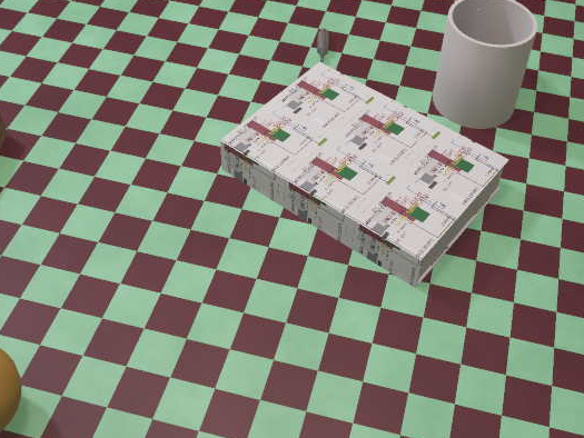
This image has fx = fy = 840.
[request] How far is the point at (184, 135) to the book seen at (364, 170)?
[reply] Straight-line distance, the point at (184, 135) to the book seen at (364, 170): 15.6 cm.
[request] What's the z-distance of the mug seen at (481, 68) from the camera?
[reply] The distance from the camera to the mug seen at (481, 68) is 63.5 cm.
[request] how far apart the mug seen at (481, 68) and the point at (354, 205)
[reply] distance from the mug seen at (481, 68) to the point at (354, 205) is roughly 15.7 cm
